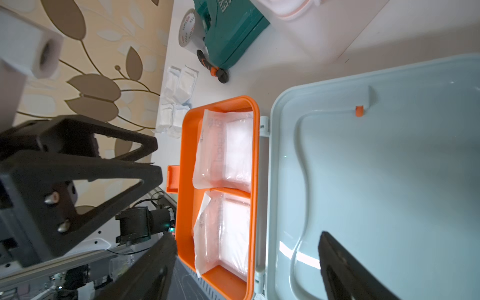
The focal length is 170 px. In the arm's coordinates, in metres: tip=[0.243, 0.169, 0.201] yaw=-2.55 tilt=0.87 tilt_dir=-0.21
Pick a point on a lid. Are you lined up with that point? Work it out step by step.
Lid: pixel (375, 178)
Spot straight below the gripper: (306, 210)
Offset right in the image: about 0.058 m
Offset up in the image: about 0.032 m
Image right, in the arm's axes = (cos(yaw), sin(yaw)) = (cos(-2.55), sin(-2.55)) = (-0.830, -0.558)
Image up, in the arm's axes = (-sin(yaw), cos(yaw)) = (0.558, -0.830)
Move = offset right * image right + offset up * image up = 0.058 * (-0.830, -0.558) + 0.032 * (0.558, -0.830) = (-0.030, -0.059) m
Target = tip + move = (0.243, 0.169) + (-0.030, -0.059) = (0.213, 0.110) m
Length of the move = sqrt((-0.030)^2 + (-0.059)^2) = 0.066 m
Lined up (within 0.02 m)? 0.066 >= 0.02, so no
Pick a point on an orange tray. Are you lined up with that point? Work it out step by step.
Orange tray: pixel (234, 289)
Spot straight below the gripper: (306, 210)
Offset right in the image: about -0.085 m
Offset up in the image: about -0.095 m
Image right, in the arm's axes = (cos(yaw), sin(yaw)) = (cos(-2.55), sin(-2.55)) = (-0.830, -0.558)
Image up, in the arm's axes = (-sin(yaw), cos(yaw)) = (0.558, -0.830)
Move = offset right * image right + offset up * image up = -0.085 * (-0.830, -0.558) + (-0.095) * (0.558, -0.830) = (0.018, 0.126) m
Target = tip + move = (0.243, 0.169) + (0.018, 0.126) = (0.261, 0.295) m
Length of the move = sqrt(0.018^2 + 0.126^2) = 0.127 m
Lined up (within 0.02 m)? 0.127 >= 0.02, so no
